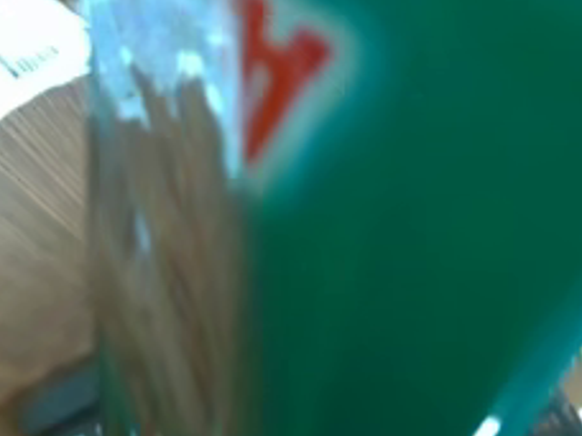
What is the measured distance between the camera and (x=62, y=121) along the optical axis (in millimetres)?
299

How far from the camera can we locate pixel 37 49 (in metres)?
0.212

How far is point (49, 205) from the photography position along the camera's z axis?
0.349m

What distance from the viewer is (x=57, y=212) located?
1.179 ft

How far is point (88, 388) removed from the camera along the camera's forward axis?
571 mm

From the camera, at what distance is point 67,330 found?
1.634 feet
